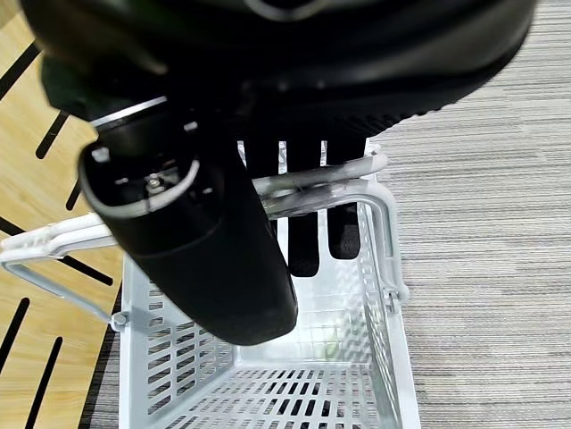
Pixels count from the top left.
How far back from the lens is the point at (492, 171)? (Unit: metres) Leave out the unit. 0.734
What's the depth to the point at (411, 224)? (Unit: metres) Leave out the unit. 0.690
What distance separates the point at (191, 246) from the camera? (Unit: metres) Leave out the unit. 0.059
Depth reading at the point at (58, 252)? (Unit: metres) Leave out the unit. 0.148
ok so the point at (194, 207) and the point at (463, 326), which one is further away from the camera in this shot point at (463, 326)
